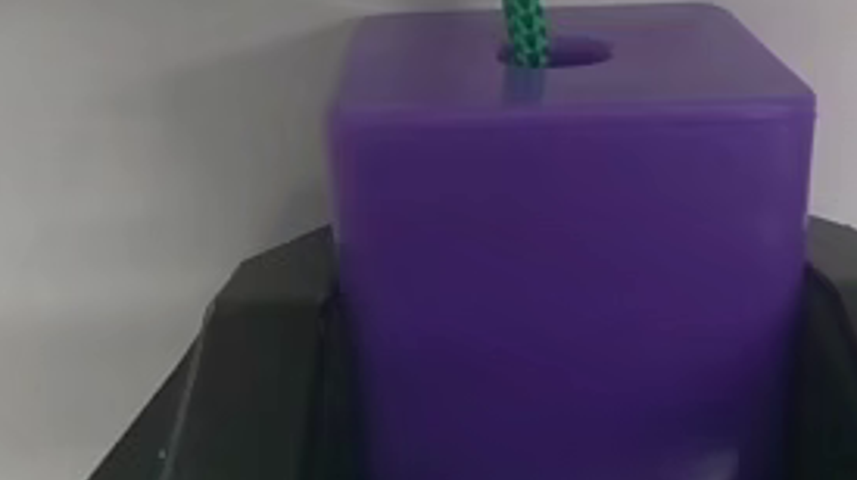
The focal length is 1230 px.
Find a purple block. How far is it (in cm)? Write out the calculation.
Pixel: (574, 238)
Edge pixels: (342, 273), (803, 259)
Size in pixels = sqrt((803 - 342)**2 + (273 - 259)**2) = 461 px
True size ~ 2.8 cm
Distance from the camera = focal length * true size / size in pixels = 1230 * 2.8 / 461 = 7.5 cm
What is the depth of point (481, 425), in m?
0.079
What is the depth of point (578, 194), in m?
0.074
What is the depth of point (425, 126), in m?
0.073
